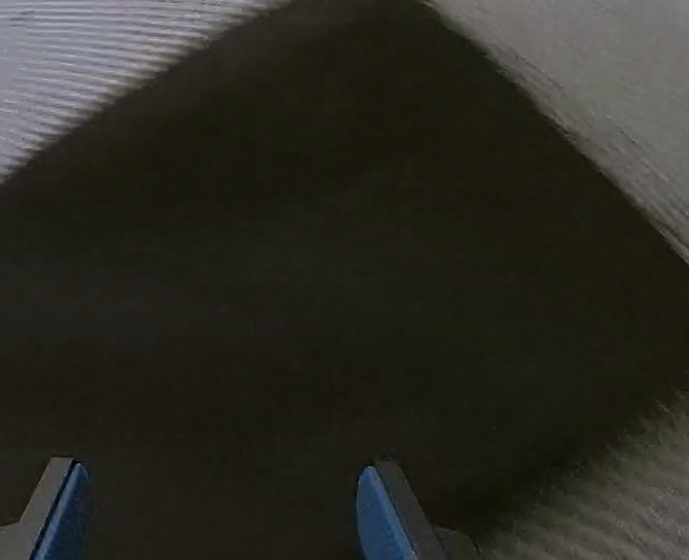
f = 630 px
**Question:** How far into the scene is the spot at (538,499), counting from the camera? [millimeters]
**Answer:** 162

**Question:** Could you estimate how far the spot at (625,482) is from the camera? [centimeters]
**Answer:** 15.7

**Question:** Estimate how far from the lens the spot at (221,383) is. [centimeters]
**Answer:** 20.1

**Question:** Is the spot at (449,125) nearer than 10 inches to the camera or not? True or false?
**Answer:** true

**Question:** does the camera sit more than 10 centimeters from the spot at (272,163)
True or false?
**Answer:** true

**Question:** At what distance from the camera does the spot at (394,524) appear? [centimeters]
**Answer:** 9.6

